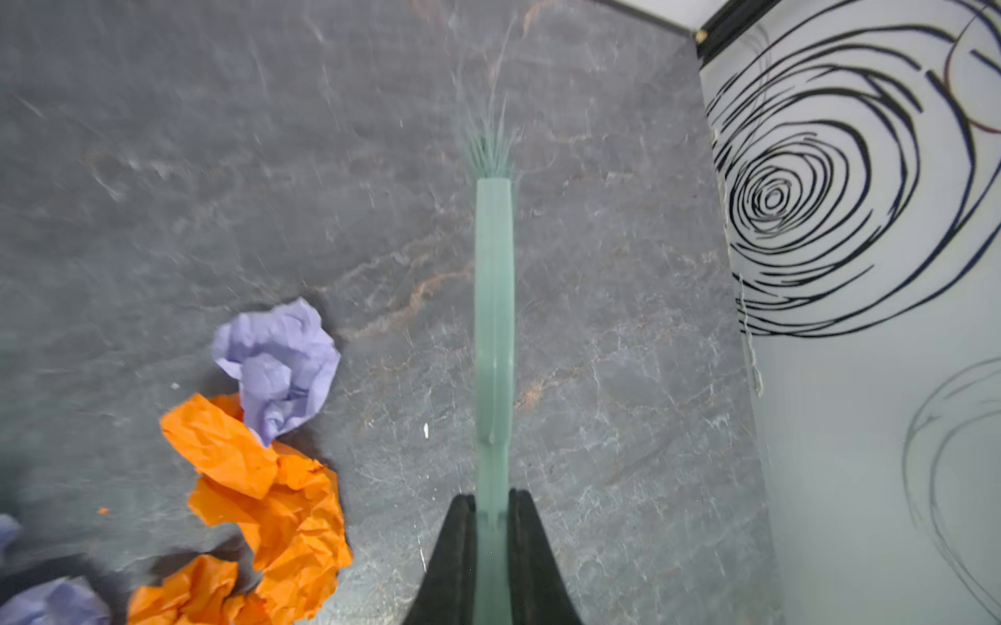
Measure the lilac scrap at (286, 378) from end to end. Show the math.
Real size ≈ 6.8 cm
Endpoints: (254, 312), (307, 420)
Size in the image = √((307 − 254)² + (420 − 312)²) = 120 px
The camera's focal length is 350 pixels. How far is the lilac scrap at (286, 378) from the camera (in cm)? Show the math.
Distance = focal length × real size ÷ size in the image = 350 × 6.8 ÷ 120 = 19.8 cm
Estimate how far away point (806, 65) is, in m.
0.371
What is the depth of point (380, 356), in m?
0.236
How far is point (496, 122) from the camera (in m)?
0.297
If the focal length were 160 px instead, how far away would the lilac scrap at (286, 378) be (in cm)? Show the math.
Distance = focal length × real size ÷ size in the image = 160 × 6.8 ÷ 120 = 9.1 cm
